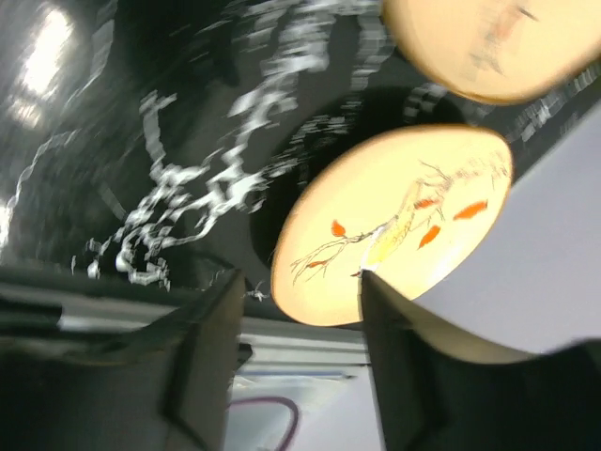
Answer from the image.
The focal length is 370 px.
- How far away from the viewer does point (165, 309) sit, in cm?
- about 27.5cm
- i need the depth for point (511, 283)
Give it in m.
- about 0.387m
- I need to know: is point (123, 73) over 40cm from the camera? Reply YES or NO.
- NO
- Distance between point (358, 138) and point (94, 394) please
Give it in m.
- about 0.212m
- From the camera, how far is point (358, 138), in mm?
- about 235mm
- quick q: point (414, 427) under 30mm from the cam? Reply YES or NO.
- NO
